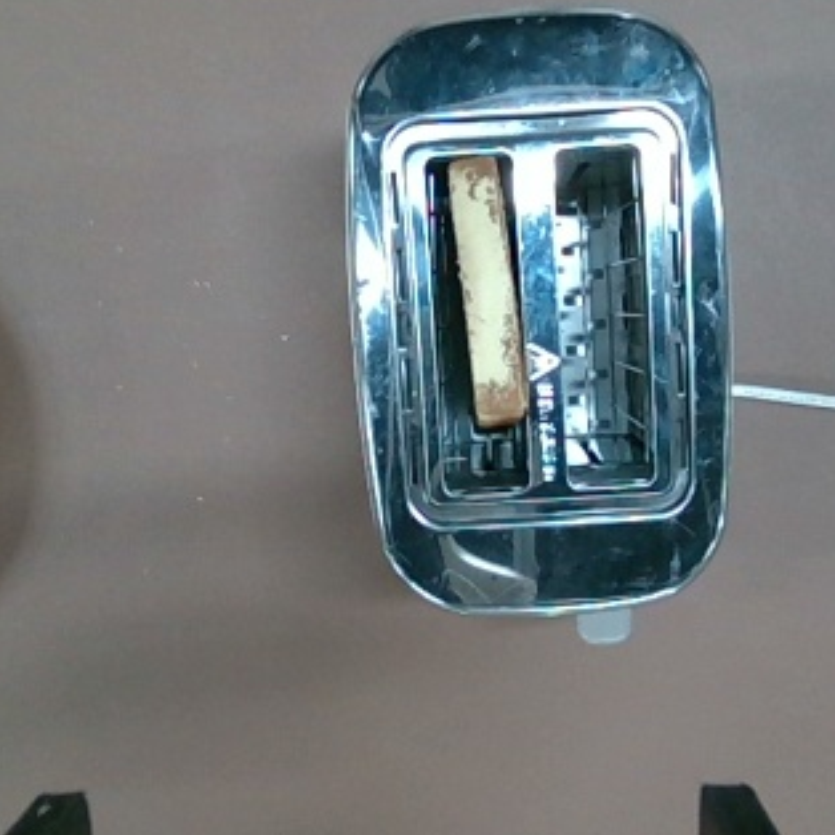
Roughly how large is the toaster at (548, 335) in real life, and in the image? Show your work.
Actual span ≈ 24.7 cm
Opposite edges: (523, 14), (571, 613)
Span in pixels = √((571 − 523)² + (613 − 14)²) = 601 px
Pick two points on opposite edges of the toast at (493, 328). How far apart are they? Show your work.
Actual span ≈ 10.9 cm
Opposite edges: (474, 159), (505, 426)
Span in pixels = √((505 − 474)² + (426 − 159)²) = 269 px
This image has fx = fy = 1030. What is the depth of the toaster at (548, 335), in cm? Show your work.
Distance = focal length × actual span / span in pixels = 1030 × 24.7 / 601 = 42.3 cm
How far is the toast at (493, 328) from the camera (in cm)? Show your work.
Distance = focal length × actual span / span in pixels = 1030 × 10.9 / 269 = 41.7 cm
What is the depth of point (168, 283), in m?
0.604
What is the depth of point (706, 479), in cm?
42.9
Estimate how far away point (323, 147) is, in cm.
59.3
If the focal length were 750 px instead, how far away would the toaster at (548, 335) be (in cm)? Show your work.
Distance = focal length × actual span / span in pixels = 750 × 24.7 / 601 = 30.8 cm
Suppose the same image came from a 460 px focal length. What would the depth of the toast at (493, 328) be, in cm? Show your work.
Distance = focal length × actual span / span in pixels = 460 × 10.9 / 269 = 18.6 cm
